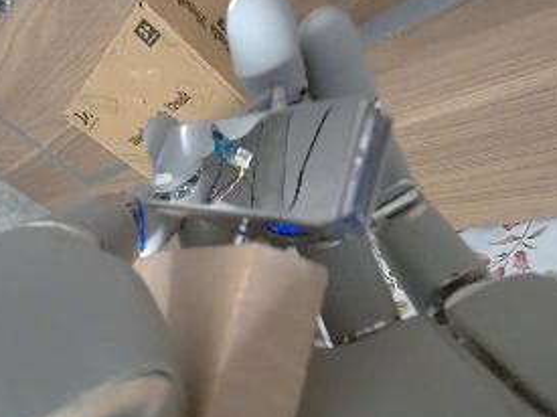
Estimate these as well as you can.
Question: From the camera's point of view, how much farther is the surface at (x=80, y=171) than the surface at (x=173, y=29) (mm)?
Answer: about 377 mm

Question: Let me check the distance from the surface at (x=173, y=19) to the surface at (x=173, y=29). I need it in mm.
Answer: about 8 mm

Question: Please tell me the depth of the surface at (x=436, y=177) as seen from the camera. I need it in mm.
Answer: about 494 mm

